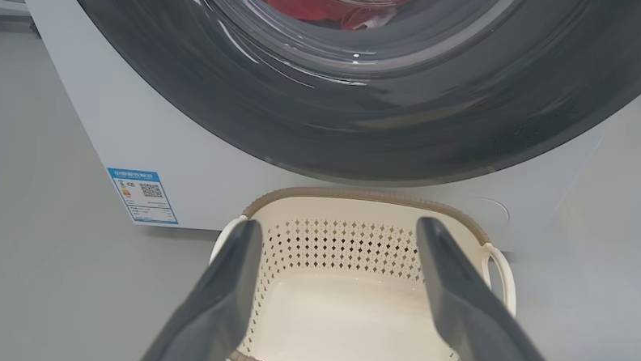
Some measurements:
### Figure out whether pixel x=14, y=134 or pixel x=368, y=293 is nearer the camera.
pixel x=368, y=293

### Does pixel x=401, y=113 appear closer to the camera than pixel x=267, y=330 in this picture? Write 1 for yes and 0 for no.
1

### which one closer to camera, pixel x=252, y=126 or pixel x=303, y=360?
pixel x=252, y=126

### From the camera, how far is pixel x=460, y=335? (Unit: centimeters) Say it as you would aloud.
eight centimetres

